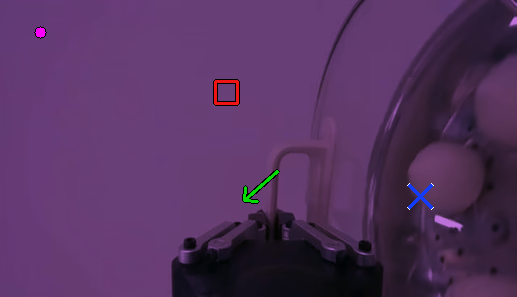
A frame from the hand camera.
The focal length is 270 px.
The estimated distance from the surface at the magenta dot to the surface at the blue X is 635 mm.
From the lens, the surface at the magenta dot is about 459 mm away.
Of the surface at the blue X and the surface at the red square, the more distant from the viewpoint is the surface at the red square.
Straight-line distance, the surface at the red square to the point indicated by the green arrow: 212 mm.
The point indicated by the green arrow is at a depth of 532 mm.
